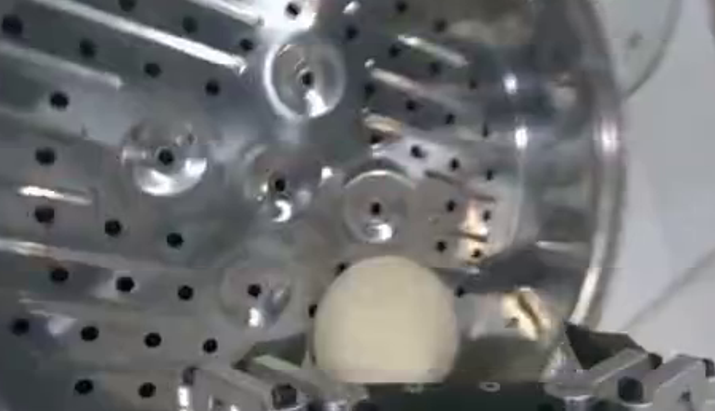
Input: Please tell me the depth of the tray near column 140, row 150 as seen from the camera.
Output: Approximately 232 mm.
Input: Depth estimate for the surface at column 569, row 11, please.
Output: Approximately 220 mm.
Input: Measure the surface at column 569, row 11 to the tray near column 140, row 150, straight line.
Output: Approximately 195 mm.
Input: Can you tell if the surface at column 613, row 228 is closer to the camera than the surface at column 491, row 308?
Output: Yes.
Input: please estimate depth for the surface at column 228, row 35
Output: Approximately 240 mm.
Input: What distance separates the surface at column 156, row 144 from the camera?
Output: Approximately 234 mm.
